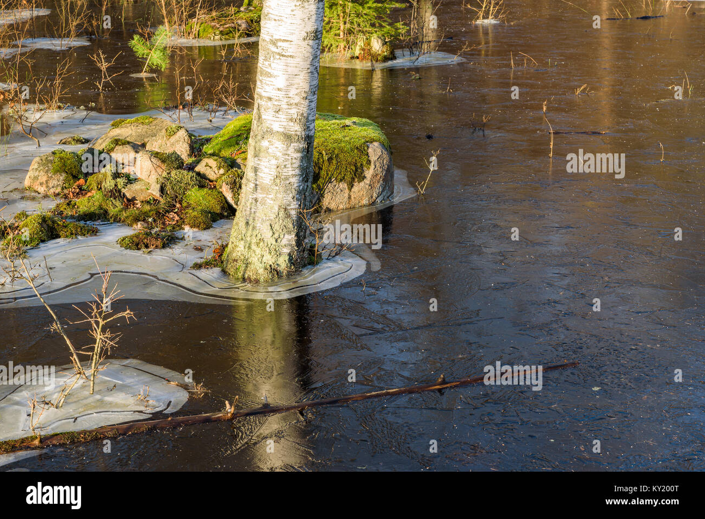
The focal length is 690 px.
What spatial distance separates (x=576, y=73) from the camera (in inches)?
683

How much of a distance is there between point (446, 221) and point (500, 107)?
6476 millimetres

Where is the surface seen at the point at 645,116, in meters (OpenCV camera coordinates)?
(5.69, -2.78, 13.50)

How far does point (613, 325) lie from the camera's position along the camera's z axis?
633cm

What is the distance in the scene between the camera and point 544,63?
18.6 meters

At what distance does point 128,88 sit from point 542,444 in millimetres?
14100

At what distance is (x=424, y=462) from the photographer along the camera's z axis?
15.1 feet

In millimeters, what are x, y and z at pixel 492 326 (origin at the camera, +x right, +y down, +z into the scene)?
(1284, 616, 6363)

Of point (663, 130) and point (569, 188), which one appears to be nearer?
point (569, 188)

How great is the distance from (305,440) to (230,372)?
3.66 ft

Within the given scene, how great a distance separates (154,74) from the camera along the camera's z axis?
17.8 m

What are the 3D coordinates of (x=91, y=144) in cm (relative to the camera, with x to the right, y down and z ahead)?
(-422, -185, 1122)

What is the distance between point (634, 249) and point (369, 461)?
4.80m

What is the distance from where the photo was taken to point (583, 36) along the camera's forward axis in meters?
22.3

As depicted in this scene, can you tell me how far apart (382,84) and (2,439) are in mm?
13814

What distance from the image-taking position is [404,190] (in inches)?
398

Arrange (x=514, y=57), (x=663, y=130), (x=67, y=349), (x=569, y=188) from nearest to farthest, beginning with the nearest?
1. (x=67, y=349)
2. (x=569, y=188)
3. (x=663, y=130)
4. (x=514, y=57)

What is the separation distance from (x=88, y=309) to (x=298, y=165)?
8.12 ft

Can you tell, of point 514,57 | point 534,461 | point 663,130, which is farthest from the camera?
point 514,57

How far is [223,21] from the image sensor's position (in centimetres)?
2369

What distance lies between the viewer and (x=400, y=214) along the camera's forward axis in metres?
9.24

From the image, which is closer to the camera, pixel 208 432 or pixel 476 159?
pixel 208 432

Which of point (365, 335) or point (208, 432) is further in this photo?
point (365, 335)
